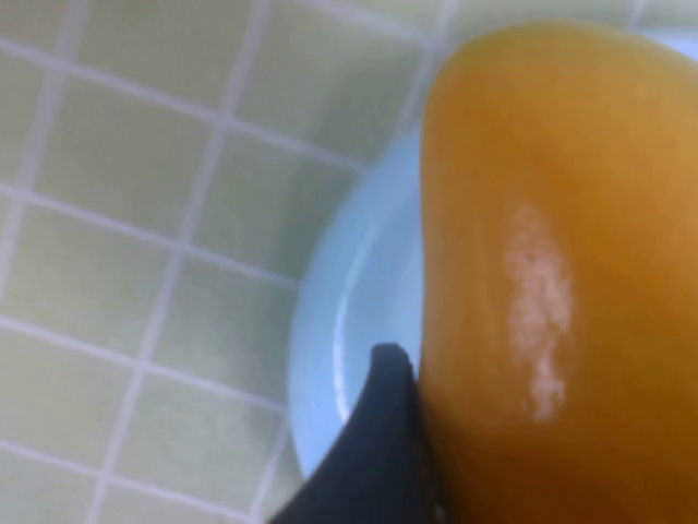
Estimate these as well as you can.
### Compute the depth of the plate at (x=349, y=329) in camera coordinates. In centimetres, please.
20.0 centimetres.

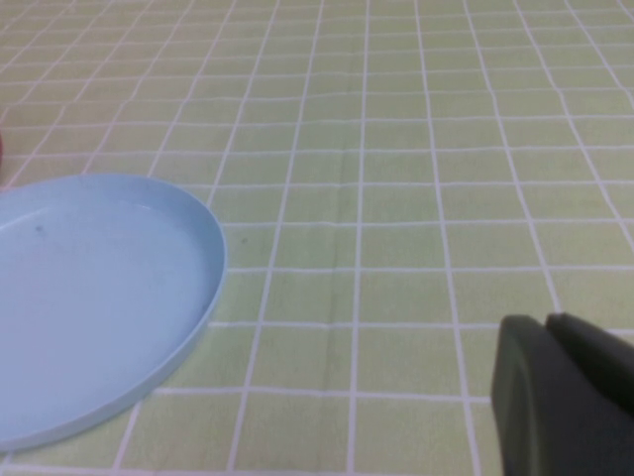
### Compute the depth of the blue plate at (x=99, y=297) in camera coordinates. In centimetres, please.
32.7 centimetres.

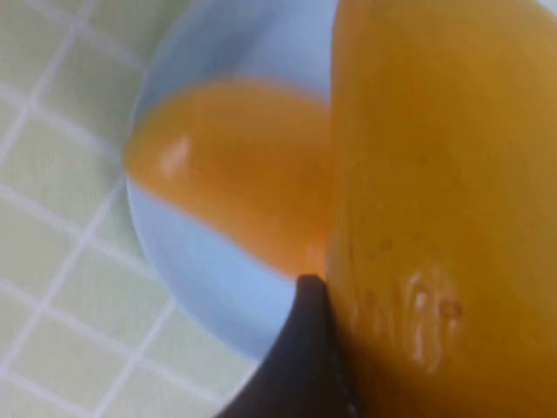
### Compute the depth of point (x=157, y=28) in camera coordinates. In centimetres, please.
21.9 centimetres.

